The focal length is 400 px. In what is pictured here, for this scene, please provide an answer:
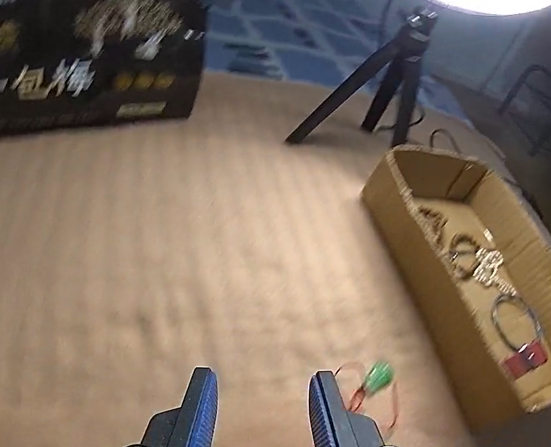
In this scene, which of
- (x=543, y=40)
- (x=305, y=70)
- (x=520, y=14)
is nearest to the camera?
(x=520, y=14)

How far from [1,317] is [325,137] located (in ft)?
1.22

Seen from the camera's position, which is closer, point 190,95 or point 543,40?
point 190,95

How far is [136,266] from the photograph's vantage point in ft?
0.88

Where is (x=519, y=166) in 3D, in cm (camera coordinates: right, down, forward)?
(101.7, -27.5, 144.0)

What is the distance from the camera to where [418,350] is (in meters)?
0.29

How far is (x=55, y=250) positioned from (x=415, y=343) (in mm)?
282

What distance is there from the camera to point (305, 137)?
43.5 centimetres

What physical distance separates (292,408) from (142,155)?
0.819 ft

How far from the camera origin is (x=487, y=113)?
5.630ft

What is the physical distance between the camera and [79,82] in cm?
31.3

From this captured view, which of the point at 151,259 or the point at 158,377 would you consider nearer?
the point at 158,377

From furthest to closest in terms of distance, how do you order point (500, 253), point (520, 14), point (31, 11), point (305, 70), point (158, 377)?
point (305, 70), point (500, 253), point (520, 14), point (31, 11), point (158, 377)

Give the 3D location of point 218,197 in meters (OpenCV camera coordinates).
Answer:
(-0.048, -0.022, 0.335)

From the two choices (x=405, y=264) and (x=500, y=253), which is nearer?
(x=405, y=264)

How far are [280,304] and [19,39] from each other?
12.36 inches

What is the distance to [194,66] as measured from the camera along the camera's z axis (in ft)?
1.17

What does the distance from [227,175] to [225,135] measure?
0.06 metres

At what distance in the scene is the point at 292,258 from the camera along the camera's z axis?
1.025 ft

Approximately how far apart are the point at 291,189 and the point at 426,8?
22.0 cm

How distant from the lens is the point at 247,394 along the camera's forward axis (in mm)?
228

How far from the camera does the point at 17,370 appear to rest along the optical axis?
0.19m

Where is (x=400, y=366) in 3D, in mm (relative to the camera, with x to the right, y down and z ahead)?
(95, 104, 273)
